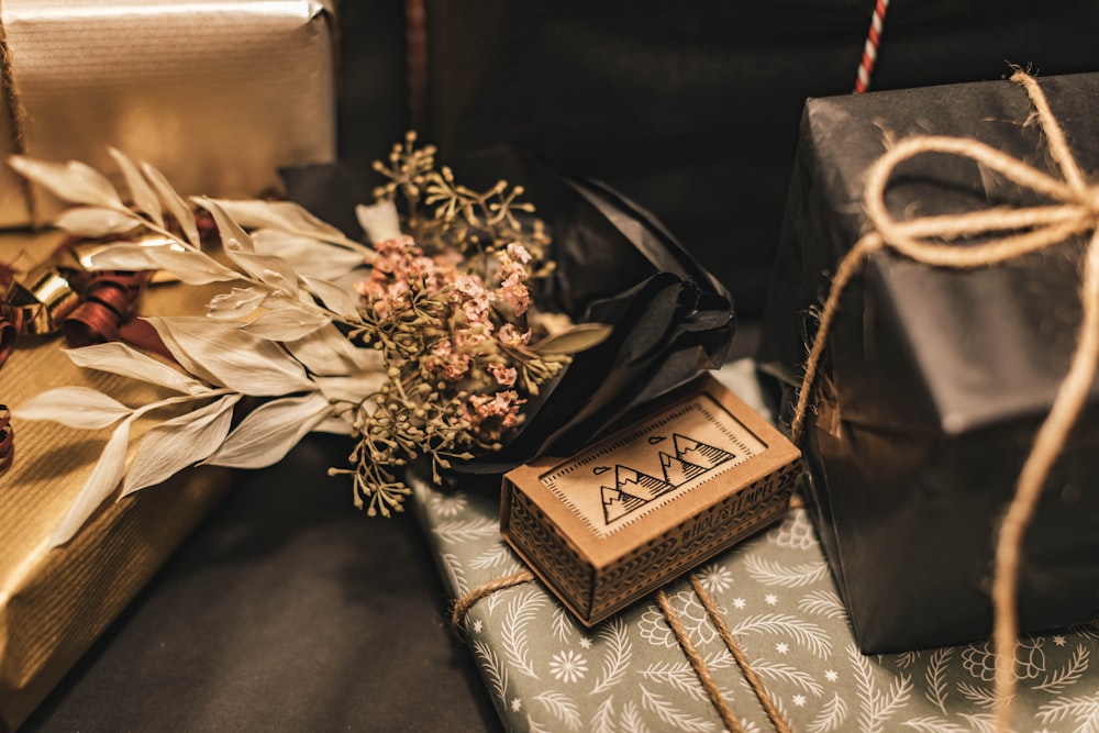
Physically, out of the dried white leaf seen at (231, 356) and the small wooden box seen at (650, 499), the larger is the small wooden box.
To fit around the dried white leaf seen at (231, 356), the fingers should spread 20 mm.
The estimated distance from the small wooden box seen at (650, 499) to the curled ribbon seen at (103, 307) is 211 mm.
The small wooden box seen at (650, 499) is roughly 53 mm across.
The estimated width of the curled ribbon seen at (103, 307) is 18 mm.
